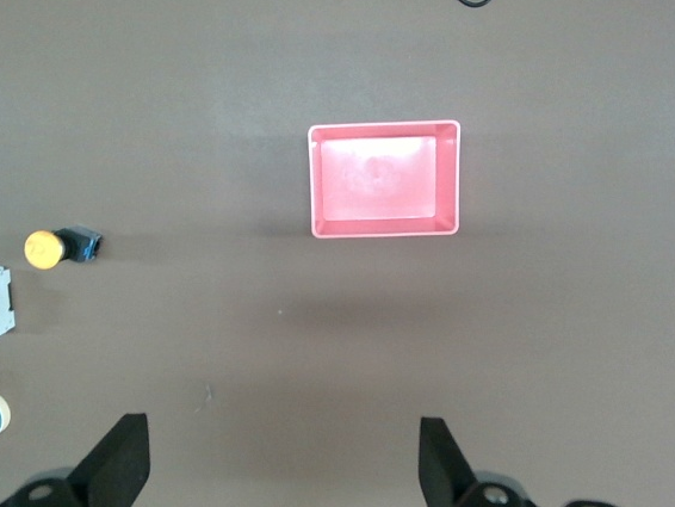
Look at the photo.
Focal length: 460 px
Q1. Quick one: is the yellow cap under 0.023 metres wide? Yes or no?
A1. no

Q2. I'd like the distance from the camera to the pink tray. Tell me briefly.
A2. Around 0.507 metres.

